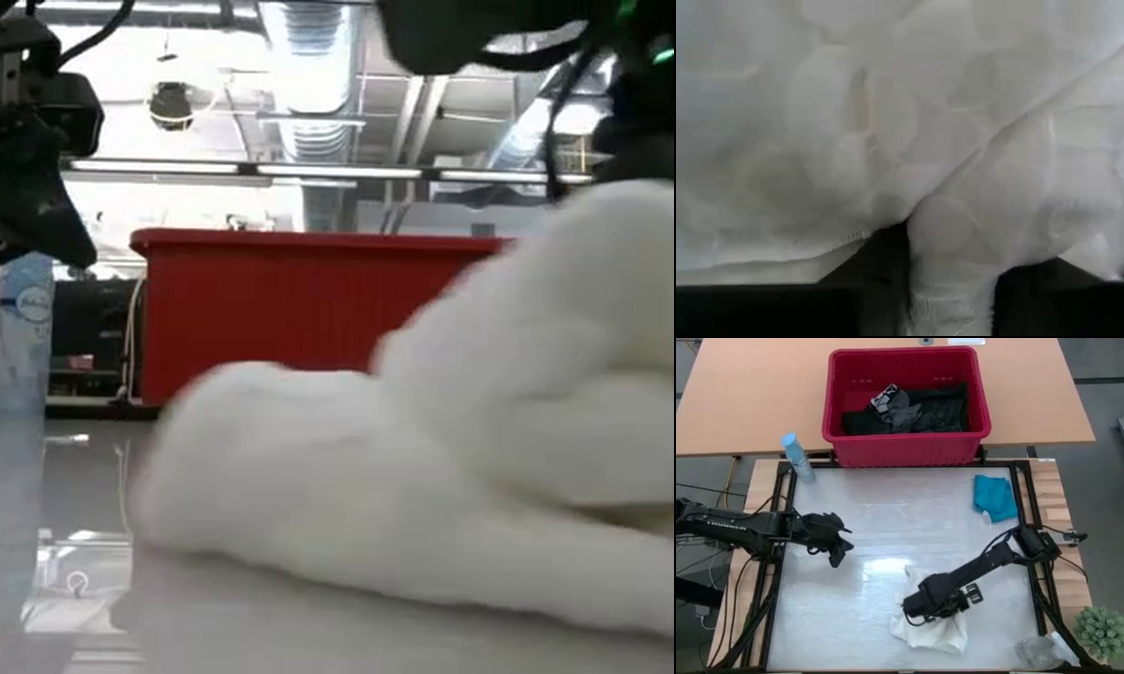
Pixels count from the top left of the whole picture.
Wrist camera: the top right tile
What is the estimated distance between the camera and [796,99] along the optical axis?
0.087m

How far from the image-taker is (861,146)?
92 millimetres

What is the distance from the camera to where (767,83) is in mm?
85

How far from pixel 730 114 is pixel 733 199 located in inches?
1.05

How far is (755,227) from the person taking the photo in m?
0.099

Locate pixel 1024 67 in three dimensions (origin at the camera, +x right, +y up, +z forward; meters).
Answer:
(0.038, 0.030, 0.089)

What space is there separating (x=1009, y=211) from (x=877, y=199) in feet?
0.136

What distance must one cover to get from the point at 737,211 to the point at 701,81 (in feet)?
0.130

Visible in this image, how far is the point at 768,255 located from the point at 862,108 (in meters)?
0.059

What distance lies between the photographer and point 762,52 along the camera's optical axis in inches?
3.25

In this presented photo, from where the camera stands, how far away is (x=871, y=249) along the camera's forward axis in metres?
0.081

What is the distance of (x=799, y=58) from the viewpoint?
0.279ft

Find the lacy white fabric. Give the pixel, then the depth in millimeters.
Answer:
(946, 252), 89 millimeters

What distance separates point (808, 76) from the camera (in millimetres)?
86

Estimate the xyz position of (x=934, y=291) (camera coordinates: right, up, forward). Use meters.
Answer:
(0.011, -0.039, 0.093)
